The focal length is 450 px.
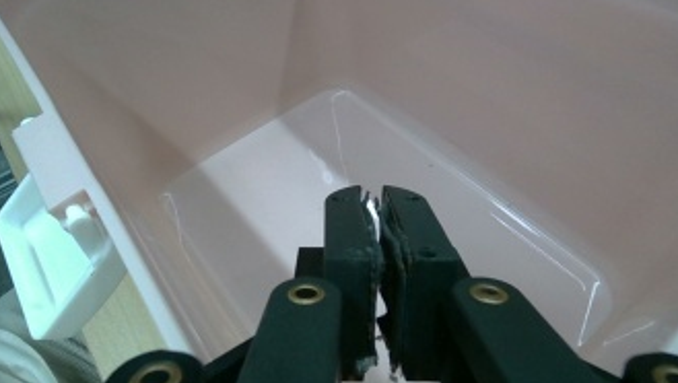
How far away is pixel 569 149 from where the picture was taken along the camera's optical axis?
0.594 ft

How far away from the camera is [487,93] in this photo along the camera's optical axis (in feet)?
0.666

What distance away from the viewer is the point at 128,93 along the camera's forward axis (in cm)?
21.2

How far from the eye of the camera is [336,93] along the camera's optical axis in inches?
11.59

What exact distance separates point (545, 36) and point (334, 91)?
0.502 ft

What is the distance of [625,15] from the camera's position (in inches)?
5.42

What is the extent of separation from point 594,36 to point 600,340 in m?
0.120

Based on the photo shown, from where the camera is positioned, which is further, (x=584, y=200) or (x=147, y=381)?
(x=584, y=200)

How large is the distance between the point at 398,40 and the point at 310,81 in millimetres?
70

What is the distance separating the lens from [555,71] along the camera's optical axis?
0.167 metres

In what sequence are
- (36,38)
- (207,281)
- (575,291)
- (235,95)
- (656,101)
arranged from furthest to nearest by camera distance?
(235,95) → (207,281) → (575,291) → (36,38) → (656,101)

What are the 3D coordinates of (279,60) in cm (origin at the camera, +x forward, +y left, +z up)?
(25.8, 3.4, 7.5)

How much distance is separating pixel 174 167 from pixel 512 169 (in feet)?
0.597

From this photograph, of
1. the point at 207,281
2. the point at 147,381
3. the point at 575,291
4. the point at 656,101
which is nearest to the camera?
the point at 147,381

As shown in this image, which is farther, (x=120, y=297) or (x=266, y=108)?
(x=266, y=108)

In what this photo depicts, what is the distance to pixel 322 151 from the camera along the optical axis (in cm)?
26.5

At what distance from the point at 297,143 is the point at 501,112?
0.120m

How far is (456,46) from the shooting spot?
0.666ft

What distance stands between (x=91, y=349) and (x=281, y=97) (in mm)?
169

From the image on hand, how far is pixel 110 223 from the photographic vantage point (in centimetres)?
7.6

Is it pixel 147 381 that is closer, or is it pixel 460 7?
pixel 147 381

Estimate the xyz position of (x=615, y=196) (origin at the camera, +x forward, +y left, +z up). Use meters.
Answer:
(0.176, -0.108, -0.002)

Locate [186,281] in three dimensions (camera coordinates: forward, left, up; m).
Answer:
(0.218, 0.075, -0.044)
